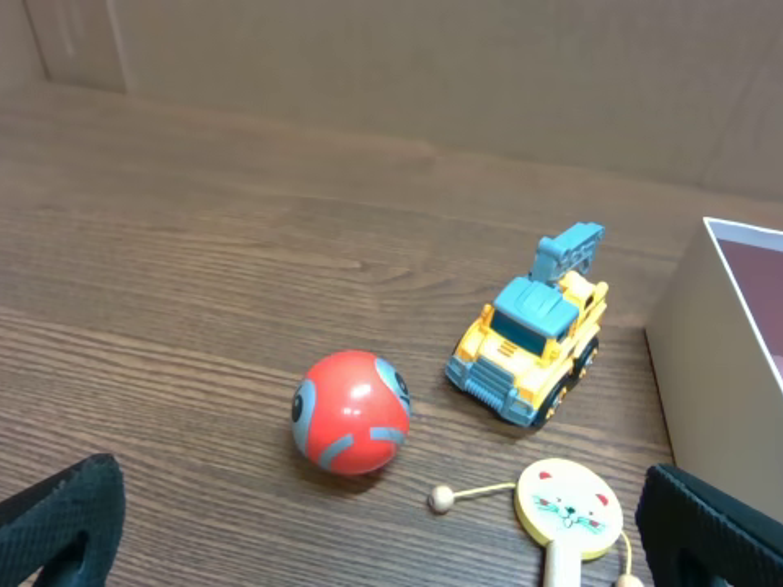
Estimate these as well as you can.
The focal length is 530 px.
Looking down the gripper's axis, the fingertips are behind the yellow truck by 17.1 cm.
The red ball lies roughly 14.4 cm from the fingertips.
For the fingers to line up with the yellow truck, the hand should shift 7.6 cm to the right.
